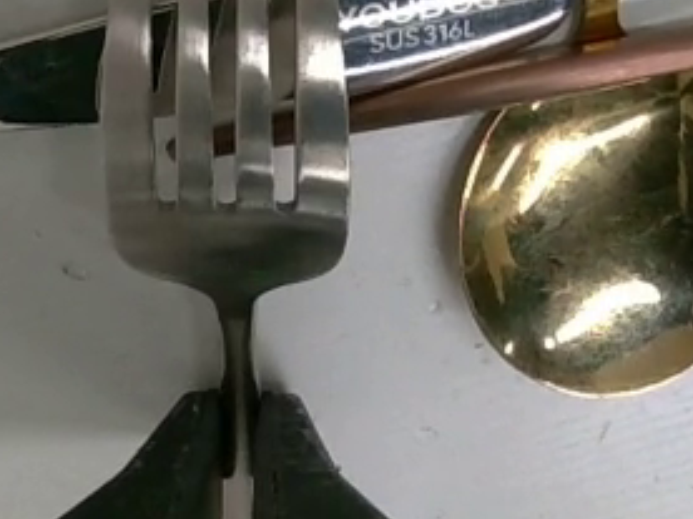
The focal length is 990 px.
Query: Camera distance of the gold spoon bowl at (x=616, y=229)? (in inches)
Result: Maybe 5.1 inches.
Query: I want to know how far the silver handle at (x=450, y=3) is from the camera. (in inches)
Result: The camera is 4.4 inches from the silver handle at (x=450, y=3).
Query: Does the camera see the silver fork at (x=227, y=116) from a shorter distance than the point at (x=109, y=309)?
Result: Yes
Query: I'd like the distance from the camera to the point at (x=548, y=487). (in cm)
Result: 16.7 centimeters, roughly.
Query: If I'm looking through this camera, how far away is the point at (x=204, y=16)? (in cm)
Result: Roughly 10.2 centimeters.
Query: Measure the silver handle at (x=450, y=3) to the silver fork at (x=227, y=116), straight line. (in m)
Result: 0.028 meters
